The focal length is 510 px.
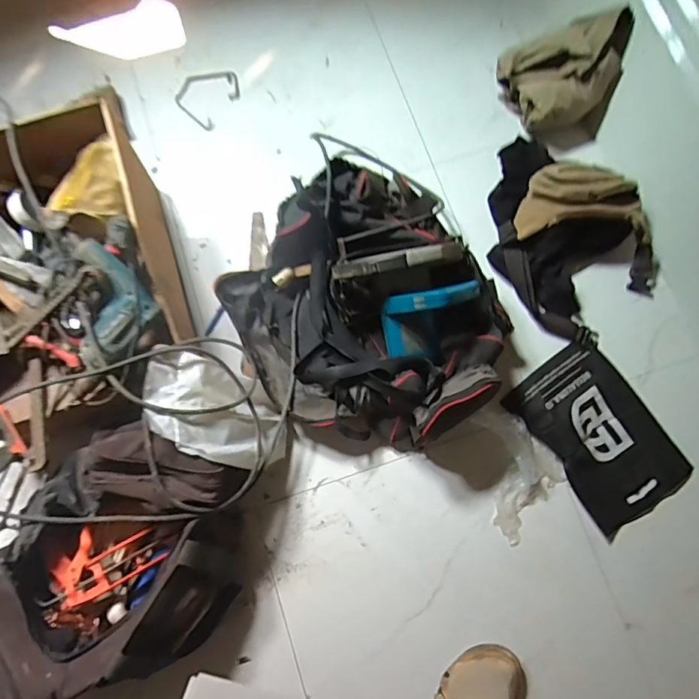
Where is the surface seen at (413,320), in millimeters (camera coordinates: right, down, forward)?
(113, -51, 895)

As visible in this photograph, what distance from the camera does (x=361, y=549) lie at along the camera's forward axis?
0.972 m

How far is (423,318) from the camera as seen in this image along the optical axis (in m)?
0.888

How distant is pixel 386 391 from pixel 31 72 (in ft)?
3.593

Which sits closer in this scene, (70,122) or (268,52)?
(70,122)

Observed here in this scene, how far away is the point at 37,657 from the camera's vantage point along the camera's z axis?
747 mm

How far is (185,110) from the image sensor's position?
1.167 m

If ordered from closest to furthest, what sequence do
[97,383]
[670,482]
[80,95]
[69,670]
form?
1. [69,670]
2. [97,383]
3. [670,482]
4. [80,95]

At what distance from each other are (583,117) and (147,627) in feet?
4.314

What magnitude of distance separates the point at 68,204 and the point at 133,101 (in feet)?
1.479

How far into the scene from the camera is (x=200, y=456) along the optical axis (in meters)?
0.820

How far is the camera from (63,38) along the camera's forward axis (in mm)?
1203

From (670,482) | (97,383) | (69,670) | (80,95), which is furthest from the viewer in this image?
(80,95)

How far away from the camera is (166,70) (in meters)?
1.181

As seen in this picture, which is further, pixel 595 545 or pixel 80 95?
pixel 80 95

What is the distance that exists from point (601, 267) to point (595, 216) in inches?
4.45

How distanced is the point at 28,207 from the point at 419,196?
726 mm

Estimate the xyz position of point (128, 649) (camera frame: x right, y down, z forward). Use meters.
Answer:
(-0.326, 0.443, 0.750)

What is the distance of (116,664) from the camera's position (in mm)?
749

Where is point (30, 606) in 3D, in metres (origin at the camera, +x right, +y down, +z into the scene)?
(-0.515, 0.416, 0.823)

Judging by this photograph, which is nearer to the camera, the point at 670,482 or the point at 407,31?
the point at 670,482

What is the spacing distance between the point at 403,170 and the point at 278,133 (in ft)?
0.986

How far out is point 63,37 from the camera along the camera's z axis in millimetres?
1200
